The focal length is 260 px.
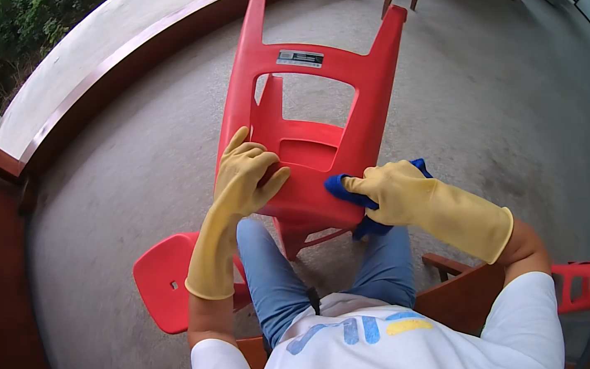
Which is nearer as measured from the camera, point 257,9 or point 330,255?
point 257,9

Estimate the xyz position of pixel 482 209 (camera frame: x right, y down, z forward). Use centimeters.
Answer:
(25.9, 3.6, 28.2)

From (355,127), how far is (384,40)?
0.669ft

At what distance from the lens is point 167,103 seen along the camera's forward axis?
150.4 cm

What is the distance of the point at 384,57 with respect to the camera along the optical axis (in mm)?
416

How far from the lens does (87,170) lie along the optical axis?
4.589 ft

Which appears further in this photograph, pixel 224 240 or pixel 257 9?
pixel 257 9

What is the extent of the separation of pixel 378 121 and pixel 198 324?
447mm

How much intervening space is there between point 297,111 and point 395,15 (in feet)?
3.221

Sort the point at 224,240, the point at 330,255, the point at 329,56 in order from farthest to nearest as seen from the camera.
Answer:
the point at 330,255 → the point at 329,56 → the point at 224,240

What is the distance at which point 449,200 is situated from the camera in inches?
11.83

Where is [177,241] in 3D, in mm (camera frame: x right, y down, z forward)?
(-362, 173, 707)

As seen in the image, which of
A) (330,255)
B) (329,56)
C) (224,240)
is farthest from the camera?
(330,255)

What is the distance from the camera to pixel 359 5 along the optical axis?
5.798 ft

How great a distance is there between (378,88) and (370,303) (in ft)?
1.378

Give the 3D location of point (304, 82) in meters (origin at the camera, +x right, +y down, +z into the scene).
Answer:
(0.054, -0.626, 1.477)

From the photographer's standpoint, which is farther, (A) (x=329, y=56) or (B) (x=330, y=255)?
(B) (x=330, y=255)

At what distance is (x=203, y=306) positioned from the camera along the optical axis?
0.330 metres

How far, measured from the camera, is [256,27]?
0.455m

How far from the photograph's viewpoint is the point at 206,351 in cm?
27.6

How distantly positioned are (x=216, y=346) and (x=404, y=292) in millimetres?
477

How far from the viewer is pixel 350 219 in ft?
1.414

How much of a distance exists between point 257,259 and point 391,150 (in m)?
0.942
